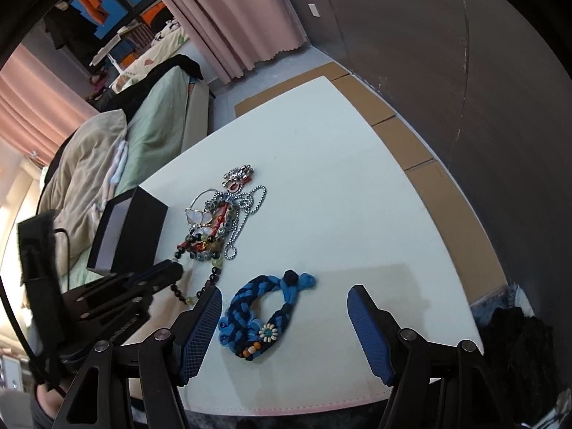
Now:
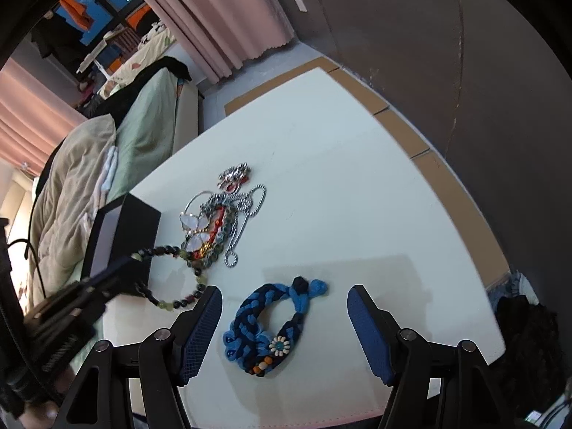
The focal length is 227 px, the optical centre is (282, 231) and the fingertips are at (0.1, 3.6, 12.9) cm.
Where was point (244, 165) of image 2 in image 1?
[247, 167]
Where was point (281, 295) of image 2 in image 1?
[273, 287]
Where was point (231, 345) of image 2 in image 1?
[224, 330]
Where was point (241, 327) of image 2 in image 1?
[234, 313]
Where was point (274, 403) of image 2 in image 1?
[264, 386]
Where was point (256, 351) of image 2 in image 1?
[246, 337]
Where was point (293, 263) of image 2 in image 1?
[287, 260]
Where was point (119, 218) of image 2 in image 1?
[128, 210]
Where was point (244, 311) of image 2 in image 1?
[239, 299]
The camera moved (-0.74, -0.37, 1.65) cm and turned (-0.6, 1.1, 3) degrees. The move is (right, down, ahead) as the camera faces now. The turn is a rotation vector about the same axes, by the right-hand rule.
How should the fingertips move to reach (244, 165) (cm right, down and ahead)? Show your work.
Match in image 1: (247, 167)
Lens distortion: small
Without the rotation = (247, 167) rotated by (0.6, -1.1, -3) degrees = (239, 166)
Parallax in x = 239 - 244 = -5 px, too small to triangulate
Estimated depth ≈ 21.8 cm
Right of the camera ≈ -3.8 cm
Down from the camera ≈ -6.6 cm
From the fingertips = (right, down, depth) - fingertips = (-3.8, -6.6, 21.8) - (0.1, 3.6, 12.9) = (-3.9, -10.2, 8.9) cm
Between the fingers? no
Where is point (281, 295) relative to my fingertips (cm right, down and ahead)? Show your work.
Match in image 1: (273, 287)
Lens distortion: too large to triangulate
Estimated depth ≈ 15.8 cm
Right of the camera = (x - centre x) × depth / focal length = (281 - 282) × 15.8 / 227 = -0.1 cm
Down from the camera = (y - centre y) × depth / focal length = (295 - 231) × 15.8 / 227 = 4.5 cm
From the fingertips = (right, down, depth) - fingertips = (-0.1, 4.5, 15.8) - (0.1, 3.6, 12.9) = (-0.2, 0.9, 2.9) cm
Between the fingers? no
